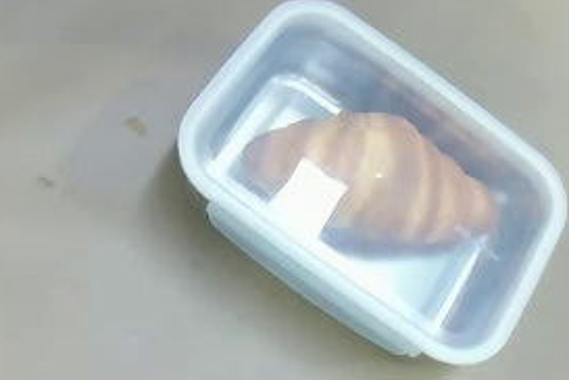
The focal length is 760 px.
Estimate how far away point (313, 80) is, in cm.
41.2
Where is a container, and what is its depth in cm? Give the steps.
Pixel: (367, 182)
Edges: (219, 74), (526, 300)
Apparent size = sqrt((526 - 219)^2 + (300 - 74)^2) = 381 px
Actual size ≈ 19.3 cm
Distance = focal length * actual size / apparent size = 760 * 19.3 / 381 = 38.5 cm
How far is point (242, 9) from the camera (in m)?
0.44
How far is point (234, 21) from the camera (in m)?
0.44
